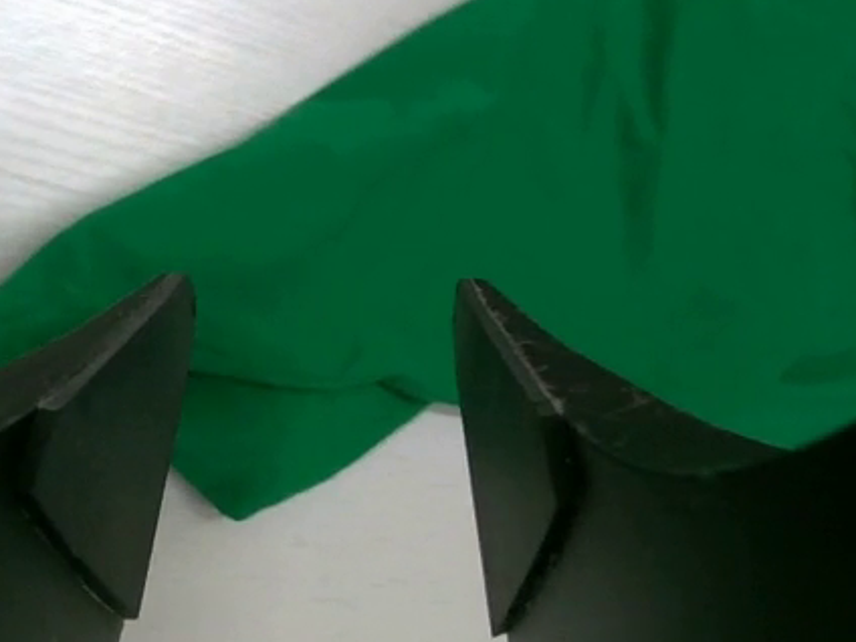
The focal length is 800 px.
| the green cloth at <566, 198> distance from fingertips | 16.0 cm |
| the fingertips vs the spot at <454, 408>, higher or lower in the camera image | higher |
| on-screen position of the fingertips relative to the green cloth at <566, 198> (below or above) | below |
